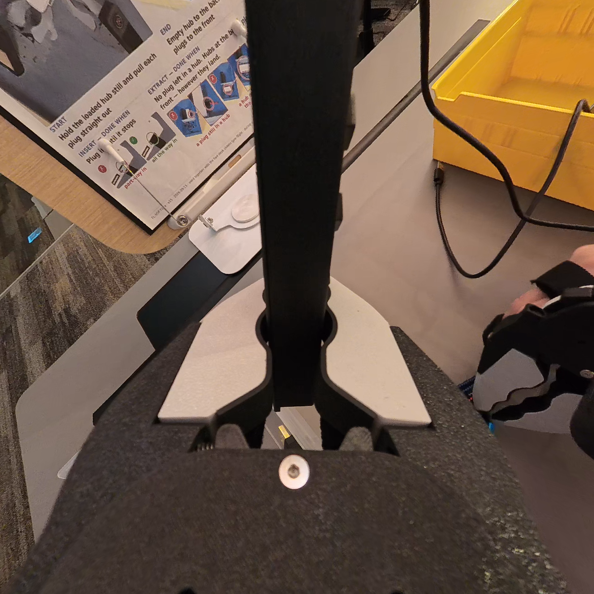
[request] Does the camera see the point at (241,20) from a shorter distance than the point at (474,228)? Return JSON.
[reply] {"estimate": true}
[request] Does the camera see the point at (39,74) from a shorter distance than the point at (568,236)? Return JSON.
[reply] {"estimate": true}
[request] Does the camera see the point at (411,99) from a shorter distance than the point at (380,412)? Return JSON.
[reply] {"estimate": false}
